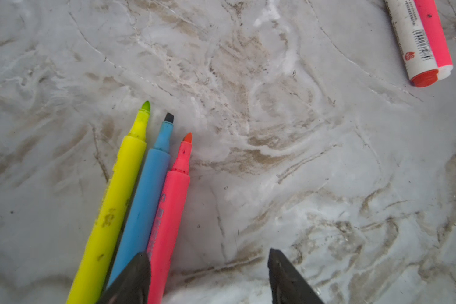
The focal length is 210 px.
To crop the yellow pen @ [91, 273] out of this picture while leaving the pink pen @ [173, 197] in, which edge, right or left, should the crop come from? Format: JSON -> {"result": "left"}
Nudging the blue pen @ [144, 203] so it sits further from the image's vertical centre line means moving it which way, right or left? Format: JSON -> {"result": "left"}
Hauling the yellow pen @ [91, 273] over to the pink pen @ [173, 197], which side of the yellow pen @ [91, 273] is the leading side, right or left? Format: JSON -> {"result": "right"}
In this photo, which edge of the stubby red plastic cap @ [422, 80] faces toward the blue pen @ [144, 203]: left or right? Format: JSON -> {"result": "left"}
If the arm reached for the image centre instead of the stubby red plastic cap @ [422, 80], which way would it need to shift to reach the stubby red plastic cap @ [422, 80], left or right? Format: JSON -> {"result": "right"}
